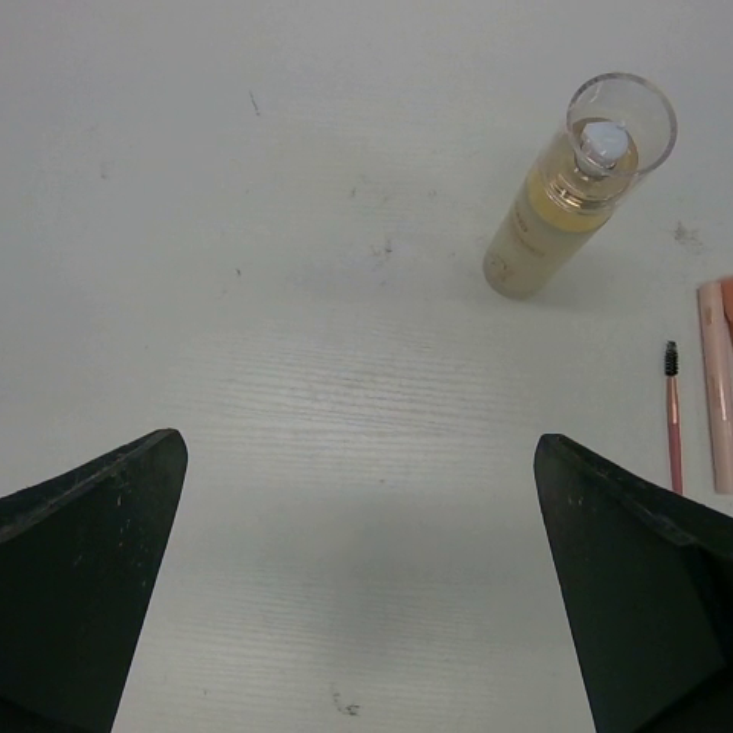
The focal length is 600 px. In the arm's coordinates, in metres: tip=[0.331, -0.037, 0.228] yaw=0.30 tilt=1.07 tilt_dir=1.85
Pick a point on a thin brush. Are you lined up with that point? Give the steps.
Thin brush: at (671, 362)
Where the gripper would land if lowered vertically: (360, 471)
Error right in the image ≈ 0.190 m
Error up in the image ≈ 0.067 m
Image right, in the arm's axes = (cos(yaw), sin(yaw)) = (cos(0.30), sin(0.30)) = (0.955, 0.296)
Image up, in the arm's axes = (-sin(yaw), cos(yaw)) = (-0.296, 0.955)
Move = error right * image right + error up * image up = 0.190 * (0.955, 0.296) + 0.067 * (-0.296, 0.955) = (0.162, 0.120) m
Target = tip + move = (0.331, -0.037) + (0.162, 0.120) = (0.493, 0.083) m
Distance to move = sqrt(0.162^2 + 0.120^2) = 0.202 m
Lined up (within 0.02 m)? 0.202 >= 0.02, so no
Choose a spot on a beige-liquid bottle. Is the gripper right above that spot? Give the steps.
Beige-liquid bottle: at (617, 136)
Where the gripper would land if lowered vertically: (360, 471)
Error right in the image ≈ 0.095 m
Error up in the image ≈ 0.119 m
Image right, in the arm's axes = (cos(yaw), sin(yaw)) = (cos(0.30), sin(0.30)) = (0.955, 0.296)
Image up, in the arm's axes = (-sin(yaw), cos(yaw)) = (-0.296, 0.955)
Move = error right * image right + error up * image up = 0.095 * (0.955, 0.296) + 0.119 * (-0.296, 0.955) = (0.056, 0.142) m
Target = tip + move = (0.331, -0.037) + (0.056, 0.142) = (0.387, 0.105) m
Distance to move = sqrt(0.056^2 + 0.142^2) = 0.153 m
Lined up (within 0.02 m)? 0.153 >= 0.02, so no
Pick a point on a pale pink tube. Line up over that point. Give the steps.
Pale pink tube: at (715, 336)
Where the gripper would land if lowered vertically: (360, 471)
Error right in the image ≈ 0.217 m
Error up in the image ≈ 0.083 m
Image right, in the arm's axes = (cos(yaw), sin(yaw)) = (cos(0.30), sin(0.30)) = (0.955, 0.296)
Image up, in the arm's axes = (-sin(yaw), cos(yaw)) = (-0.296, 0.955)
Move = error right * image right + error up * image up = 0.217 * (0.955, 0.296) + 0.083 * (-0.296, 0.955) = (0.183, 0.143) m
Target = tip + move = (0.331, -0.037) + (0.183, 0.143) = (0.514, 0.106) m
Distance to move = sqrt(0.183^2 + 0.143^2) = 0.232 m
Lined up to begin with (within 0.02 m)? 0.232 >= 0.02, so no
